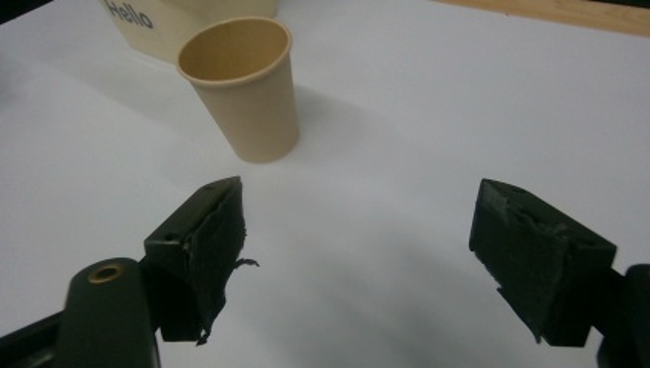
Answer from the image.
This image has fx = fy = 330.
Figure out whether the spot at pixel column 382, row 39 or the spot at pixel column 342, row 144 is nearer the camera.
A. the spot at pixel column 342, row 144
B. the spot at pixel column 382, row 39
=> A
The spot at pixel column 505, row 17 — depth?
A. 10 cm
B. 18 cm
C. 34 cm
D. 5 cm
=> C
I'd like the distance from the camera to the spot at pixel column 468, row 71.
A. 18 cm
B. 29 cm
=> B
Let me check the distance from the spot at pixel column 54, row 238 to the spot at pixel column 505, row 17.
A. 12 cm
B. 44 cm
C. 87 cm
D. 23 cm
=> B
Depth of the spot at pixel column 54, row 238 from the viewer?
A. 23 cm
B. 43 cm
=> A
